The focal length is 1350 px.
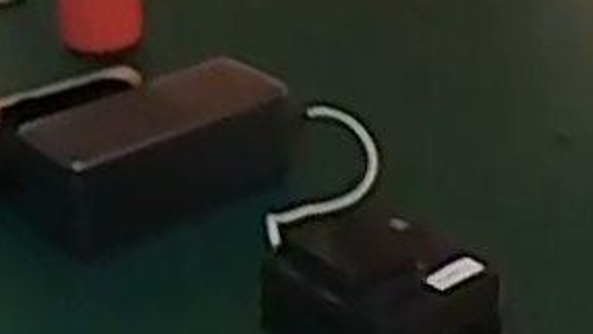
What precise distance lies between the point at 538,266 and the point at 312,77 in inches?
11.57

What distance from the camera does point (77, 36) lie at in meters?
0.855

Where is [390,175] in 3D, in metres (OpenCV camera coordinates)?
(0.092, 0.008, 1.321)

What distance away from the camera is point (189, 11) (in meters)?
1.310

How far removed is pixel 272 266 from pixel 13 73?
325mm

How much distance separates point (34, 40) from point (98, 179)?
0.284m

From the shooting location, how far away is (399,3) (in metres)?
1.136

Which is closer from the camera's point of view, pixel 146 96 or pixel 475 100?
pixel 146 96

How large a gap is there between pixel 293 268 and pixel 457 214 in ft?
2.582

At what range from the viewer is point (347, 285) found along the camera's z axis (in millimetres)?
529

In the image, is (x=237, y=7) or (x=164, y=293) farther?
(x=237, y=7)

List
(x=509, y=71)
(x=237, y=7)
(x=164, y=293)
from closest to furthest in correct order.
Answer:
1. (x=164, y=293)
2. (x=509, y=71)
3. (x=237, y=7)

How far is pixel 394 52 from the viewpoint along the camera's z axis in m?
1.192

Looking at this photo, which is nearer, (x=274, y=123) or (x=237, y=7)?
(x=274, y=123)

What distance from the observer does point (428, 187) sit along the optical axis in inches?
51.65

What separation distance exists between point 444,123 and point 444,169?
6.6cm

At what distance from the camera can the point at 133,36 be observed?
0.840m

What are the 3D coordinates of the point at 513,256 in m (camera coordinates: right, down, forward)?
(0.214, 0.088, 1.333)

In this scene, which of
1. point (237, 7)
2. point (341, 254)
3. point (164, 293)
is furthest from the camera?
point (237, 7)

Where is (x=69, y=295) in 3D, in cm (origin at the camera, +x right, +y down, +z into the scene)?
(-10.7, 6.1, 64.3)

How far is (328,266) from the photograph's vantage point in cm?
53.4

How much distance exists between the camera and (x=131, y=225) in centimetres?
61.3

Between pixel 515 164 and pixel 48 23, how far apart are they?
20.99 inches
